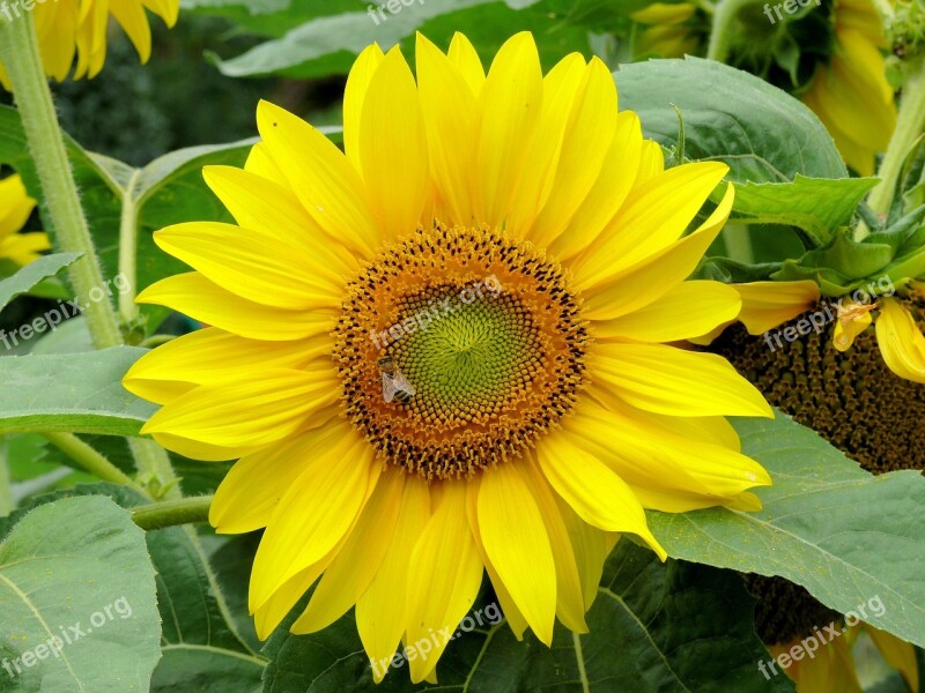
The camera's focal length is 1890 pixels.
- What is the direct line distance between the flower center disc at pixel (459,351) and the green stem at pixel (128,251)? No need to be exact. Answer in a sentence.
- The distance is about 16 centimeters.
- How far does the green stem at pixel (128,251) lie from the point of view of this shot? No need to be exact. Tell me briefly.
- 61 centimeters.
- Determine whether the yellow sunflower petal at pixel (393,582) is positioned at a distance of less than 65 centimeters from the camera.
- Yes
- How far is the surface at (23,79) beyond the flower center disc at pixel (459,351) as seen from the camera? No need to be exact. Tell me briefly.
- Roughly 8 centimeters.
- How far away from the viewer does the large green leaf at pixel (730,119) sit? No need to be exact. Answer in a sentence.
- I'd estimate 52 centimeters.
- How far is the green inner disc at pixel (466,352) to the yellow sunflower petal at pixel (393,582)? No need to be exact. Tell me briefly.
- Looks like 7 centimeters.
- Let me know the depth of the sunflower at pixel (449,347). No need to be exact. Tell me briefly.
- Close to 49 centimeters.
